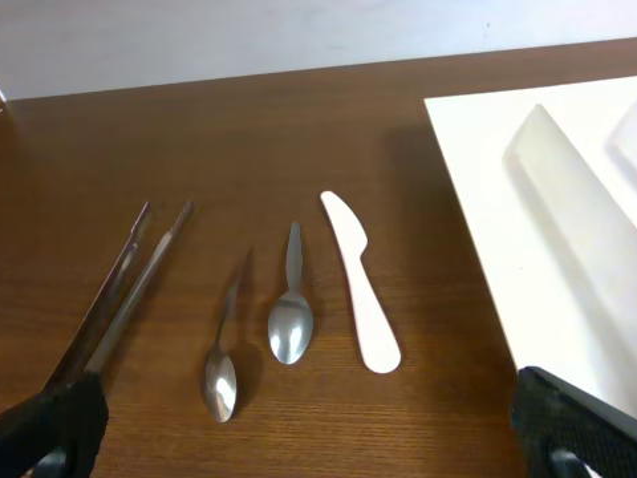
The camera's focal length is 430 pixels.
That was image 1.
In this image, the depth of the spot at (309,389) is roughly 24.8 centimeters.
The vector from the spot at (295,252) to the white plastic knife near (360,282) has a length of 5.8 centimeters.
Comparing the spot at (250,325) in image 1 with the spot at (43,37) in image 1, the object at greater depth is the spot at (43,37) in image 1.
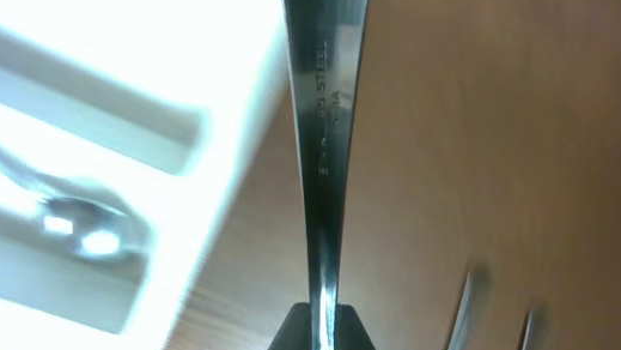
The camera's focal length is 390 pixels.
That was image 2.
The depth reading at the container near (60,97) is 24.4 centimeters.
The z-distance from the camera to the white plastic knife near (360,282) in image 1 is 30.0 centimeters.
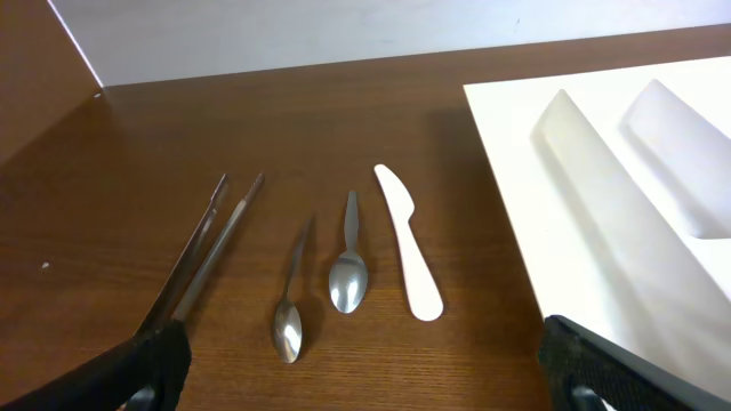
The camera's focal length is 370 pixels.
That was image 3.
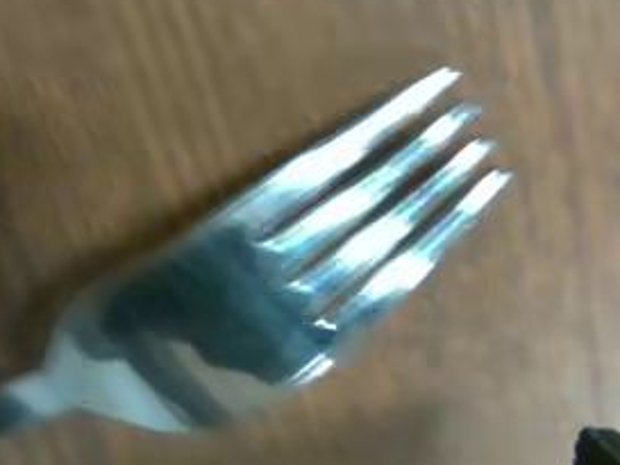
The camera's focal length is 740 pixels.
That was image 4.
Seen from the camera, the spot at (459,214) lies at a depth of 10.8 centimeters.
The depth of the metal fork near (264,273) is 10.4 centimeters.
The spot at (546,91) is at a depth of 10.1 centimeters.
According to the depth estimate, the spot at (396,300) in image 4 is 11.3 centimeters from the camera.
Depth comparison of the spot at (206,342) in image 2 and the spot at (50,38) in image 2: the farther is the spot at (206,342) in image 2.
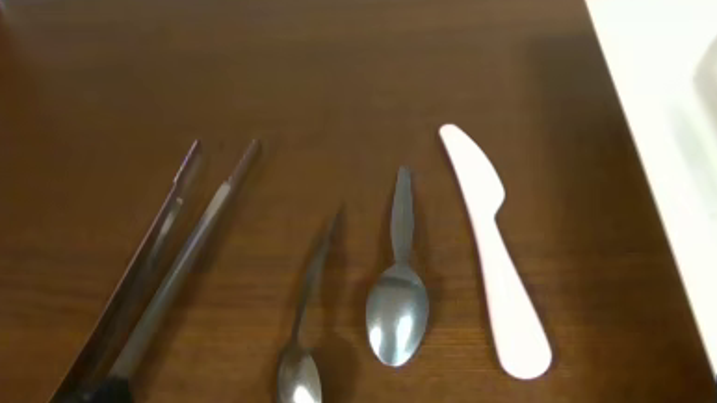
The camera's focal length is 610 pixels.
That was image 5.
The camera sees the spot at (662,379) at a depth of 23.1 centimeters.
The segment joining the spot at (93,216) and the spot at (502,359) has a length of 26.2 centimeters.
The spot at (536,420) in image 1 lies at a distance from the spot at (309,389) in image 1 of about 17.6 centimeters.
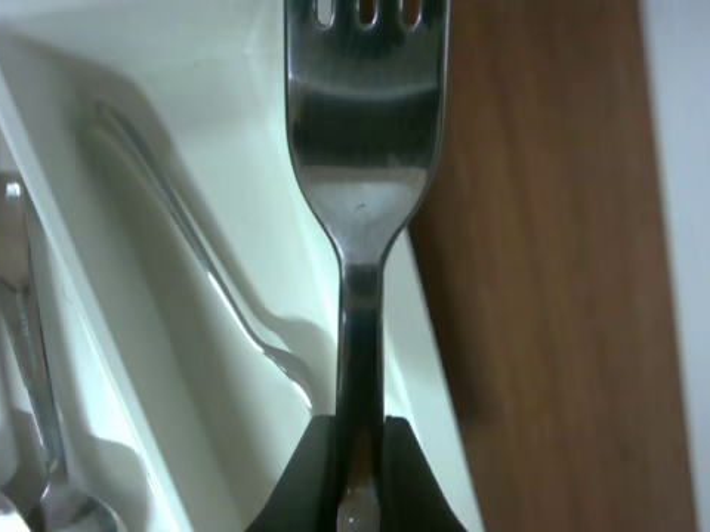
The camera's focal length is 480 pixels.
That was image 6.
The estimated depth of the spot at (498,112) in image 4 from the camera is 10.2 centimeters.
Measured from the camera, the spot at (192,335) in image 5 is 30.0 centimeters away.
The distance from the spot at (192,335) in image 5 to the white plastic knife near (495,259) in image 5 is 15.0 centimeters.
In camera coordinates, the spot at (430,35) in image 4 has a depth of 9.7 centimeters.
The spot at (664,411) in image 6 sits 33.9 centimeters from the camera.
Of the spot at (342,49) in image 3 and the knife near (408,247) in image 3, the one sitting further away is the spot at (342,49) in image 3.
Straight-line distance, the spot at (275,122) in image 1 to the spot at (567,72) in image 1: 34.0 centimeters.
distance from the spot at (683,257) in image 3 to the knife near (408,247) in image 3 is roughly 17.2 centimeters
